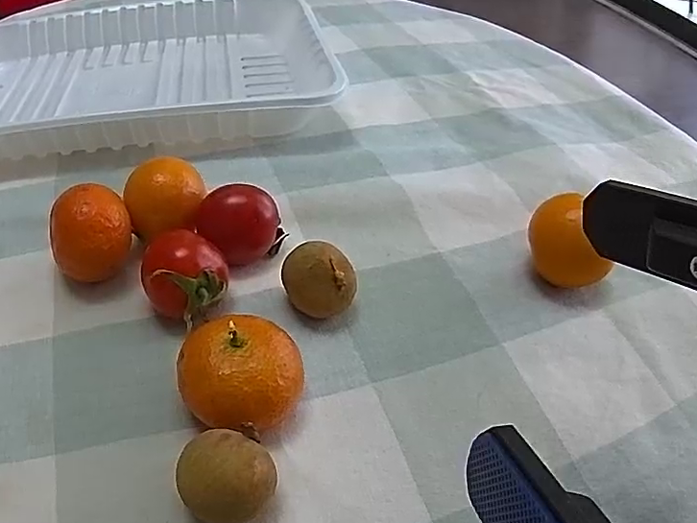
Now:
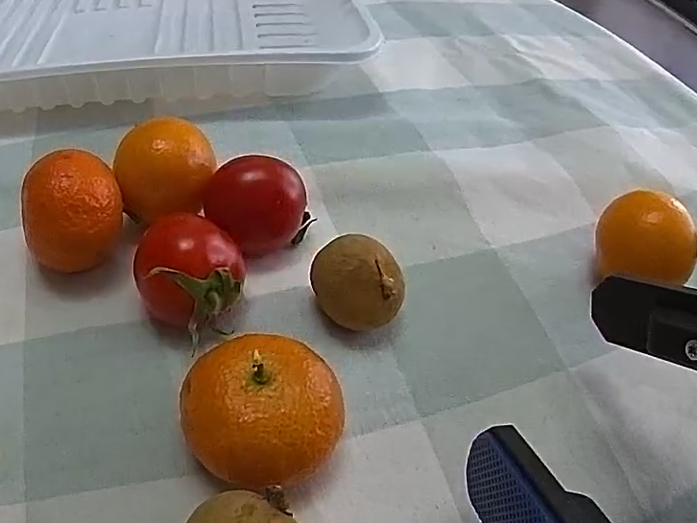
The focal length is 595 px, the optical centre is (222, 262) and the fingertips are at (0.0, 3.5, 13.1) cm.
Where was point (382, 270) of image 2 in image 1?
[335, 266]
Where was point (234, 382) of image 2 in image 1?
[215, 347]
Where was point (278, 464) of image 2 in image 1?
[249, 407]
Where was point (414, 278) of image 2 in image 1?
[368, 277]
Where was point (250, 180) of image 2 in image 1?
[232, 203]
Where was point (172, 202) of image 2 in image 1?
[170, 223]
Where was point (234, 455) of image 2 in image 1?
[215, 401]
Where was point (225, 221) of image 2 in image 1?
[213, 236]
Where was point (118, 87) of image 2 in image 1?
[124, 134]
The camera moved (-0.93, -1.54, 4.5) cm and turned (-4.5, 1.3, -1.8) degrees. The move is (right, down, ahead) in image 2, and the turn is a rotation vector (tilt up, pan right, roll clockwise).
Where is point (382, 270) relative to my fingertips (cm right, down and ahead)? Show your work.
Same point in image 1: (335, 266)
Lens distortion: small
Without the rotation = (335, 266) rotated by (4.5, -1.3, 1.8) degrees = (322, 223)
Shift in x = 322 - 382 = -60 px
Pixels from centre = 322 - 222 = 100 px
Depth = (focal length × move right - pixels from centre × move ahead) / shift = (595 × (-0.93) - 100 × 4.5) / (-60) = (-553.35 - 450) / (-60) = -1003.35 / (-60) = 16.7 cm
Right of the camera = (x - centre x) × depth / focal length = (382 - 222) × 16.7 / 595 = 4.5 cm
Down from the camera = (y - centre y) × depth / focal length = (270 - 262) × 16.7 / 595 = 0.2 cm
Offset = (right, down, depth) - fingertips = (4.5, 0.2, 16.7) - (0.0, 3.5, 13.1) = (4.5, -3.3, 3.6) cm
Between the fingers? no
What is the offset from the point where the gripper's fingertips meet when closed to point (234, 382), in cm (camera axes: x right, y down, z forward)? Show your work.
Same point in image 1: (215, 347)
Lens distortion: small
Without the rotation = (215, 347) rotated by (4.5, -1.3, 1.8) degrees = (200, 299)
Shift in y = 299 - 382 = -83 px
Pixels from centre = 299 - 262 = 37 px
Depth = (focal length × move down - pixels from centre × move ahead) / shift = (595 × (-1.54) - 37 × 4.5) / (-83) = (-916.3 - 166.5) / (-83) = -1082.8 / (-83) = 13.0 cm
Right of the camera = (x - centre x) × depth / focal length = (234 - 222) × 13.0 / 595 = 0.3 cm
Down from the camera = (y - centre y) × depth / focal length = (382 - 262) × 13.0 / 595 = 2.6 cm
Offset = (right, down, depth) - fingertips = (0.3, 2.6, 13.0) - (0.0, 3.5, 13.1) = (0.3, -0.9, -0.1) cm
Between the fingers? yes
